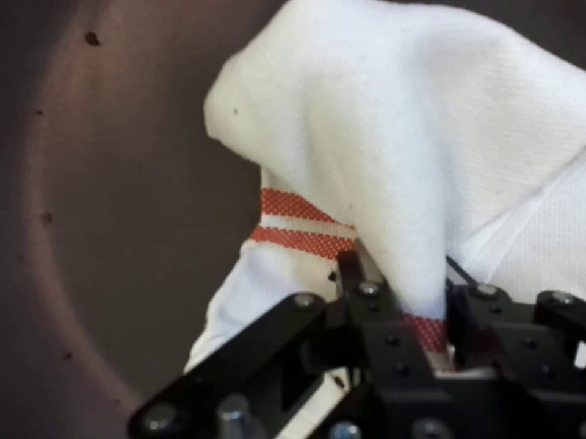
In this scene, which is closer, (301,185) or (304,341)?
(304,341)

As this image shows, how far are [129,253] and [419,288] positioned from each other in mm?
110

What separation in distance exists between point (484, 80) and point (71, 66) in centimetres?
13.9

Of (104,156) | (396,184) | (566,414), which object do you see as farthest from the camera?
(104,156)

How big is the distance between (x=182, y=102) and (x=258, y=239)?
0.183 ft

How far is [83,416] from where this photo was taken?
17.7 cm

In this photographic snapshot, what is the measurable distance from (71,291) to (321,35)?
0.444ft

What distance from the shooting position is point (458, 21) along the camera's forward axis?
0.130 meters

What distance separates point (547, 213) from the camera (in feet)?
0.474

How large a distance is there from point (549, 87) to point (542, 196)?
0.035 meters

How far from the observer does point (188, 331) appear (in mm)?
178

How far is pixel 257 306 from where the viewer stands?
163 mm

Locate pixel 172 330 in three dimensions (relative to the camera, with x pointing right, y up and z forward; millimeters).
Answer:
(-47, -44, 178)

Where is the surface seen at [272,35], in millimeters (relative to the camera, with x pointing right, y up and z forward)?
(-6, 56, 136)

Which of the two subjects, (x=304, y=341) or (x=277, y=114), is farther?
(x=277, y=114)

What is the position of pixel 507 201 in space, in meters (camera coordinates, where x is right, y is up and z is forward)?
(0.069, 0.006, 0.141)

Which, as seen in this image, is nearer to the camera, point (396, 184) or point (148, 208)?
point (396, 184)

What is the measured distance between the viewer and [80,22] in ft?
0.512

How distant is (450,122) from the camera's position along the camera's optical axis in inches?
5.49

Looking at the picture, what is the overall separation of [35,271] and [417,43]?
0.527ft

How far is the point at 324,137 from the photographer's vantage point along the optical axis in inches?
5.37

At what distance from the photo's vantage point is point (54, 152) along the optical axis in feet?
0.551

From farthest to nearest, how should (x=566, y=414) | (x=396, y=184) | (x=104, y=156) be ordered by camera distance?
(x=104, y=156) > (x=396, y=184) > (x=566, y=414)
